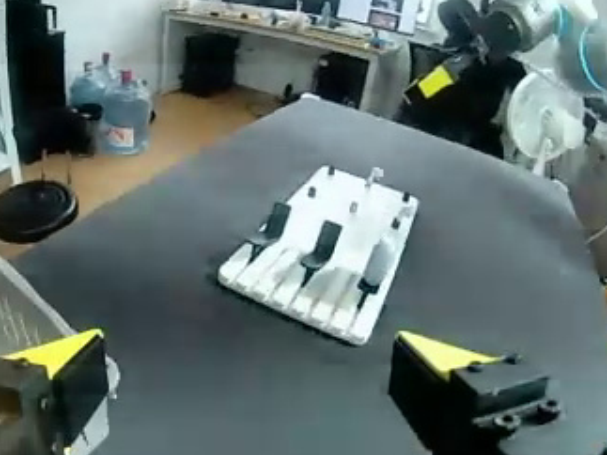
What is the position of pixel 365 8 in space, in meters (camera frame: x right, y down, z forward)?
(0.480, -1.510, 2.450)

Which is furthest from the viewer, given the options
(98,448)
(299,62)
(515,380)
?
(299,62)

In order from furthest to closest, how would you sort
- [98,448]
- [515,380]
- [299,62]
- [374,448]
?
[299,62] → [374,448] → [98,448] → [515,380]

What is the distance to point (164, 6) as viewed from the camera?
2.586 meters

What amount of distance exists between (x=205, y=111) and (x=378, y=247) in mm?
2750

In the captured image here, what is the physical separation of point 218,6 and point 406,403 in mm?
3156

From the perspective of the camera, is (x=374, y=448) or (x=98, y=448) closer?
(x=98, y=448)

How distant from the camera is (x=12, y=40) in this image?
1445 millimetres

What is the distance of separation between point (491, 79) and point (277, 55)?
75.87 inches

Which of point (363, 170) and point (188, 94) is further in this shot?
point (188, 94)

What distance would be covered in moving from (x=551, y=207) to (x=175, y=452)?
748 millimetres

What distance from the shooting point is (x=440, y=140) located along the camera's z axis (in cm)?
86.0

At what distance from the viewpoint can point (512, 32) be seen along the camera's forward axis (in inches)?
17.18

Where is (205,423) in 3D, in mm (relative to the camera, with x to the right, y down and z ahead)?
(-65, 144, 255)

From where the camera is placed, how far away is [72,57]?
2.069m

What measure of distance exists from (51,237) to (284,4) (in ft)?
9.158

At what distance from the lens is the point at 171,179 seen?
1.717 feet

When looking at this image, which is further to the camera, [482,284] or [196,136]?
[196,136]

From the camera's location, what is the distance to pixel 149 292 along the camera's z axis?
0.349m

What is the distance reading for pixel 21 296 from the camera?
0.216 metres

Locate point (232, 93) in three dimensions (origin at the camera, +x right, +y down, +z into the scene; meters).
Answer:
(-0.613, -1.181, 3.300)

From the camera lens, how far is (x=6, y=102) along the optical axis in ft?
4.642

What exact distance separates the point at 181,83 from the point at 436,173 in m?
2.988
